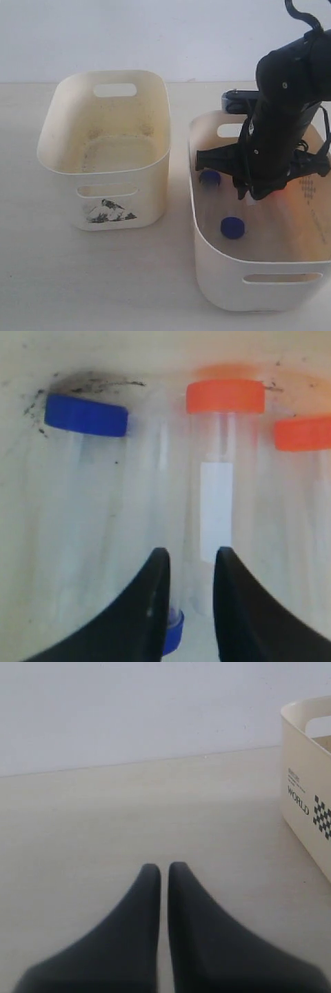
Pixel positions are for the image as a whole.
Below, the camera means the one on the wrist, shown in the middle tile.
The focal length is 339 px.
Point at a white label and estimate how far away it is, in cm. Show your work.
Pixel: (217, 496)
Endpoints: (200, 512), (232, 512)
Size in pixels = 232 - 200 = 32 px
Physical size: about 1.6 cm
Distance = focal length * physical size / size in pixels = 339 * 1.6 / 32 = 16.9 cm
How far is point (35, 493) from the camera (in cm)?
17.1
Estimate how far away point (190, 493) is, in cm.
16.9
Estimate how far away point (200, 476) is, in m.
0.167
